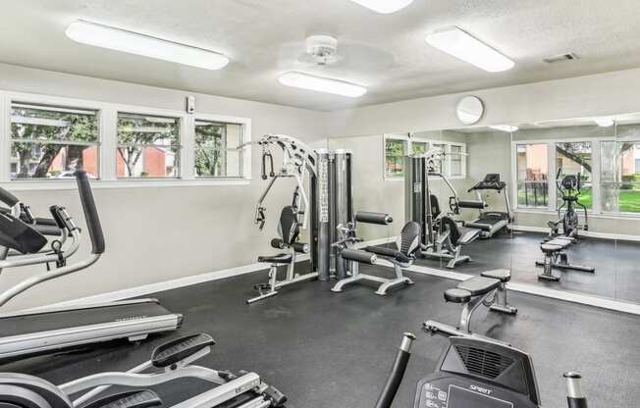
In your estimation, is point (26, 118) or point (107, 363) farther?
point (26, 118)

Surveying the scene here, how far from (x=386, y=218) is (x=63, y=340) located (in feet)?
11.0

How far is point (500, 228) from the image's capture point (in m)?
4.89

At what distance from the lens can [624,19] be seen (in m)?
2.56

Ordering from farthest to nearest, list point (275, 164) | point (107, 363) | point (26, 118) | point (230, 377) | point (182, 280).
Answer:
point (275, 164)
point (182, 280)
point (26, 118)
point (107, 363)
point (230, 377)

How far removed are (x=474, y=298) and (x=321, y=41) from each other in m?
2.33

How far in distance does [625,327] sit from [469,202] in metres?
2.23

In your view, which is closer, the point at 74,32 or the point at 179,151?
the point at 74,32

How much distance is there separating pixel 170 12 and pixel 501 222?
4270 millimetres

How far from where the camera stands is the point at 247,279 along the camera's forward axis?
5.00 meters

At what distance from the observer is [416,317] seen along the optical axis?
3.63 m

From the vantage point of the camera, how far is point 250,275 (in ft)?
17.0

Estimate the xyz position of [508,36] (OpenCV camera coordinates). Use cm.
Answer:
(140, -124, 288)

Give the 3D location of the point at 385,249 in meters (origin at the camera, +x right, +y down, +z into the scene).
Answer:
(0.76, 0.53, 4.54)

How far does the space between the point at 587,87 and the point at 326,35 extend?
2972 millimetres

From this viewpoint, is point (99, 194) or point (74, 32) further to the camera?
point (99, 194)

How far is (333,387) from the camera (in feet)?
7.89

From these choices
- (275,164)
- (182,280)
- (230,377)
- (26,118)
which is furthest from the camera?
(275,164)

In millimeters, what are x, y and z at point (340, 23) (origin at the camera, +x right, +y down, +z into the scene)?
(136, -1220, 2619)

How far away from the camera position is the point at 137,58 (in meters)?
3.38

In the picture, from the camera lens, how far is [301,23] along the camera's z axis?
2627 millimetres

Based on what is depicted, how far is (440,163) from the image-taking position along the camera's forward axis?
5324mm

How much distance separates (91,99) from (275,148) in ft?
7.91
